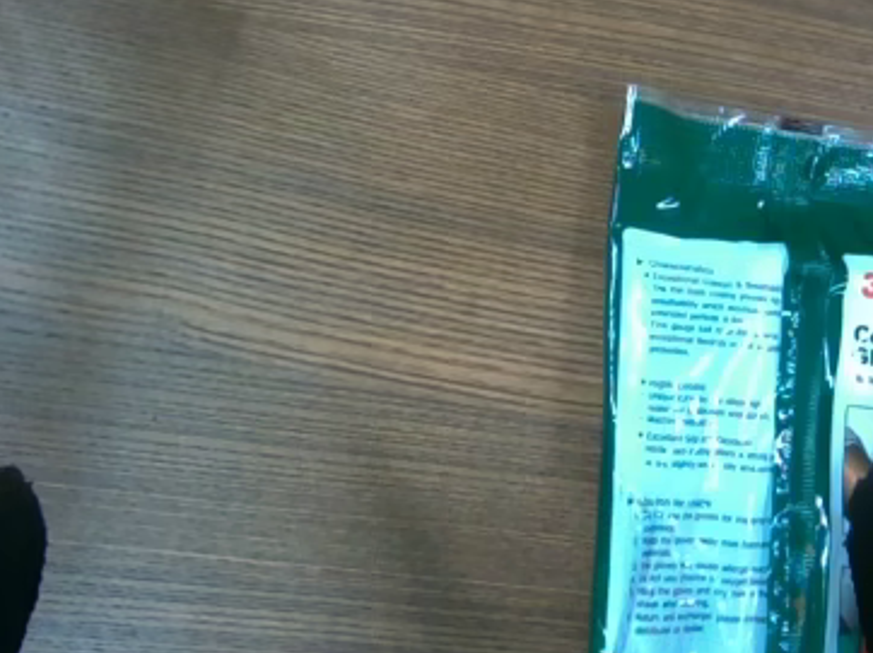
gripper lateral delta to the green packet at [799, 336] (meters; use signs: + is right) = 0.105
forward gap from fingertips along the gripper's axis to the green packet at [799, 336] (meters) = 0.128
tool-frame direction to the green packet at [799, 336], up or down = down
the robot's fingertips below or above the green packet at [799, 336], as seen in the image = below
